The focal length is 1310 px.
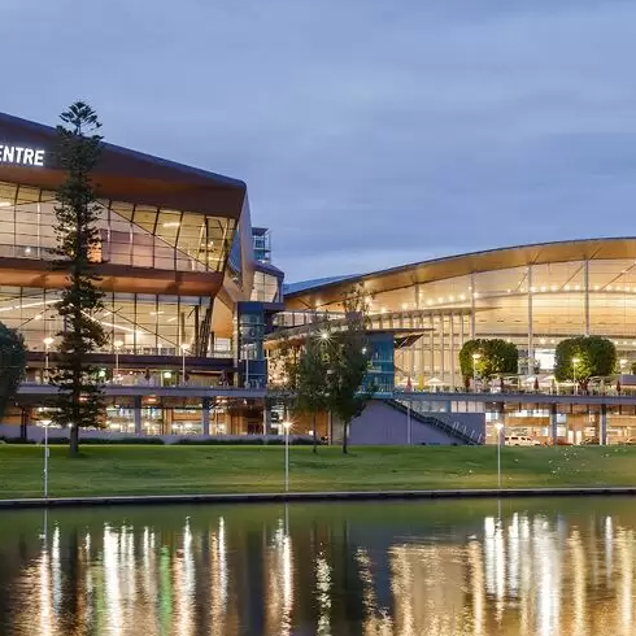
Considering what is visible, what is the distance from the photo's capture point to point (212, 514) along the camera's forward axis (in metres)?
47.2

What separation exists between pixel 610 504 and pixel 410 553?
23641 mm

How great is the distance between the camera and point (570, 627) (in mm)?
21331

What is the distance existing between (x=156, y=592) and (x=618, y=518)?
24115mm

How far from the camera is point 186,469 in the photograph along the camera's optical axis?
64099 mm

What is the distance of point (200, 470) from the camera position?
6393 cm

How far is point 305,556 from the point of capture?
32.2 m

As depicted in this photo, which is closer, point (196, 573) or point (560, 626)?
point (560, 626)

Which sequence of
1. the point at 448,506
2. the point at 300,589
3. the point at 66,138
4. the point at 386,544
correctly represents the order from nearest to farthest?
the point at 300,589 < the point at 386,544 < the point at 448,506 < the point at 66,138

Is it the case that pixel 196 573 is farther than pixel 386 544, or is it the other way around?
pixel 386 544

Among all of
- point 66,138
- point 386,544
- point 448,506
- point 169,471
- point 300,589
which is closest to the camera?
point 300,589

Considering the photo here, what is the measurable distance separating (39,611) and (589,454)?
2328 inches

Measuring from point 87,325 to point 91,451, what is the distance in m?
7.27

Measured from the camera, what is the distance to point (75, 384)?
72652 millimetres

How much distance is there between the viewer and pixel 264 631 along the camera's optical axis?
21199 millimetres

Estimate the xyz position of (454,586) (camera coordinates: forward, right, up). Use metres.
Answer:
(26.42, 2.78, -5.45)

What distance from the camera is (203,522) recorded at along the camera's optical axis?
143 feet

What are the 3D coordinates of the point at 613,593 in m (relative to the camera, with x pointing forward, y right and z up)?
(25.29, 5.78, -5.40)

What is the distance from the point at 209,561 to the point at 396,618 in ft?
32.5

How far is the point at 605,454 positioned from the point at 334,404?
17.3 meters

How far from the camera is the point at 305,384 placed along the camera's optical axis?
245ft

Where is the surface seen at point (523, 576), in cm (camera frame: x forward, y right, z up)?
(2792, 443, -558)

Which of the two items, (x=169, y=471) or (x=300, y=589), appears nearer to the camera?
(x=300, y=589)
